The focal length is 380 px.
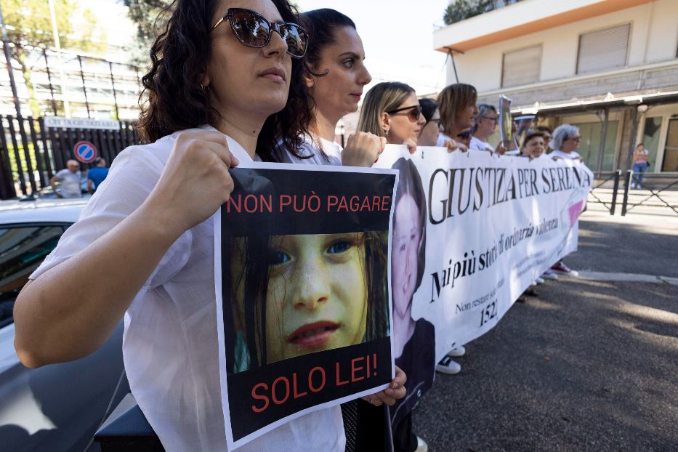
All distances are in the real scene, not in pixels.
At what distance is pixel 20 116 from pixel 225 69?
13741 mm

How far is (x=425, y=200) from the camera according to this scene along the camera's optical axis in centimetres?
197

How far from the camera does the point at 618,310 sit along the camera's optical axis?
3990mm

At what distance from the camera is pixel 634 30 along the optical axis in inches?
636

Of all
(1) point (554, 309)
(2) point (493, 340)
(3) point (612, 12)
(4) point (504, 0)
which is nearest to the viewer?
(2) point (493, 340)

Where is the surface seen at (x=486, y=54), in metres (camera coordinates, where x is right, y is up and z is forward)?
(8.25, 9.62, 21.05)

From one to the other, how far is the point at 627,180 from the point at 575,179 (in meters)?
6.45

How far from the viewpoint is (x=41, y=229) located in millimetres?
2100

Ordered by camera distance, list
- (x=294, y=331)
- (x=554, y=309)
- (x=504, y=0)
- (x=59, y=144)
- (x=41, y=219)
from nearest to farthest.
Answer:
(x=294, y=331) → (x=41, y=219) → (x=554, y=309) → (x=59, y=144) → (x=504, y=0)

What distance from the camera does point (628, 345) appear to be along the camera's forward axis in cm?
327

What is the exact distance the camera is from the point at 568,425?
229 cm

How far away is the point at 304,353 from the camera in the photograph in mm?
892

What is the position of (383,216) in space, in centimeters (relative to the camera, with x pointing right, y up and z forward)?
(12, 3, 104)

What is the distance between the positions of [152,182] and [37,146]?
13989 millimetres

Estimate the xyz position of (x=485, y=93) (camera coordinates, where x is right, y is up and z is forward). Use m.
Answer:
(8.04, 7.30, 20.70)

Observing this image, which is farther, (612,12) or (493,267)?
(612,12)

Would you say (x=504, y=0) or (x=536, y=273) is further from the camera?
(x=504, y=0)

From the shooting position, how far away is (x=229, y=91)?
2.93 ft

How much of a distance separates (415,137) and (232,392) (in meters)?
2.06

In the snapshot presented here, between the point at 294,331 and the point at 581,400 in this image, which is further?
the point at 581,400

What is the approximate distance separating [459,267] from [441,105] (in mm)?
1934

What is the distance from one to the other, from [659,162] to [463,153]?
19.5m

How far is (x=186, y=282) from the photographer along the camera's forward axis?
0.76 metres
